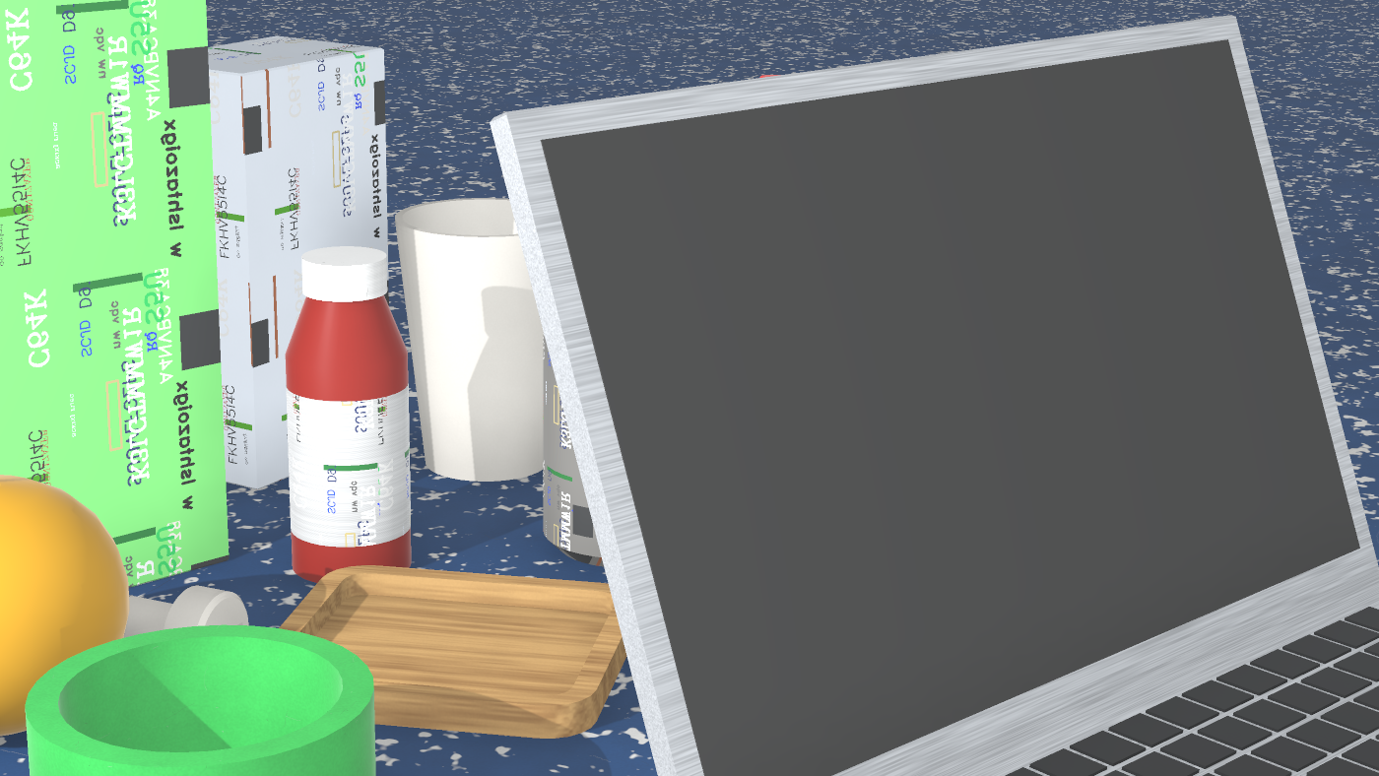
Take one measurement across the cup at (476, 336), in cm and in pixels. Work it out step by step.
Physical span ~ 12.2 cm
Edge pixels: (459, 199), (494, 480)
Apparent span = sqrt((494 - 459)**2 + (480 - 199)**2) = 283 px
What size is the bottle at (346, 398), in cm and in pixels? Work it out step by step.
Physical span ~ 11.5 cm
Edge pixels: (342, 246), (352, 565)
Apparent span = sqrt((352 - 342)**2 + (565 - 246)**2) = 319 px
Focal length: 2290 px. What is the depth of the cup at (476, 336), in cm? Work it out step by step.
Depth = focal length * physical span / apparent span = 2290 * 12.2 / 283 = 98.7 cm
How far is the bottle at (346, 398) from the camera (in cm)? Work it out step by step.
Depth = focal length * physical span / apparent span = 2290 * 11.5 / 319 = 82.6 cm
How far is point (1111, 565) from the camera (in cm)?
73.7
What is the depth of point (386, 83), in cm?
189.9
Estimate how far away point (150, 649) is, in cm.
65.5
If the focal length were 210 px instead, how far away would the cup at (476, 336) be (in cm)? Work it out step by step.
Depth = focal length * physical span / apparent span = 210 * 12.2 / 283 = 9.1 cm
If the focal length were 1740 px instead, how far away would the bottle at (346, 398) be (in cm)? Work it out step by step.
Depth = focal length * physical span / apparent span = 1740 * 11.5 / 319 = 62.7 cm
